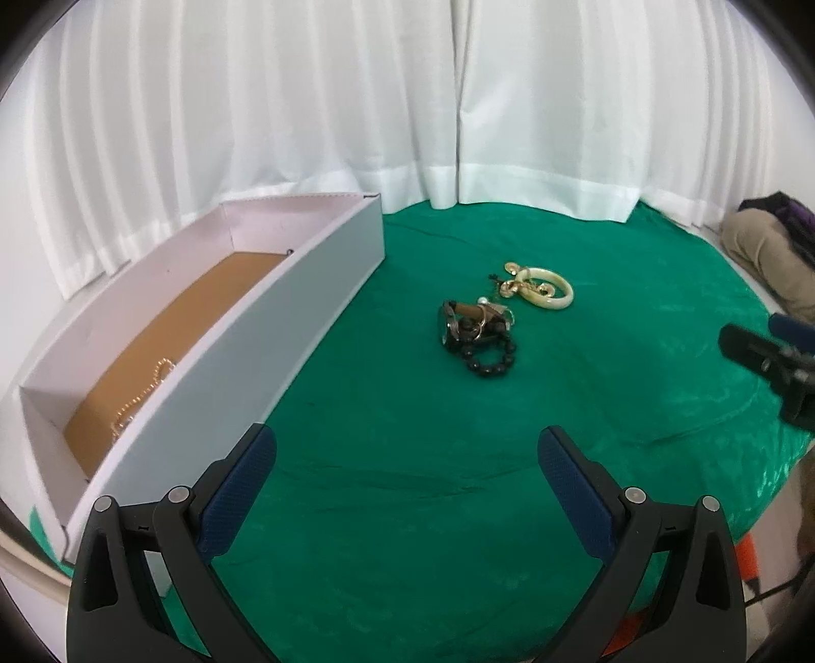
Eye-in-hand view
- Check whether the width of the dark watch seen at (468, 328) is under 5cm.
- Nope
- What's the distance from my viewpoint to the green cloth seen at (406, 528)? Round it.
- 18cm
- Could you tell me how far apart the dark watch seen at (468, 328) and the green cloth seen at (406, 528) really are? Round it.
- 18cm
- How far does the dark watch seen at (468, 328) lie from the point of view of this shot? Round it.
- 29cm
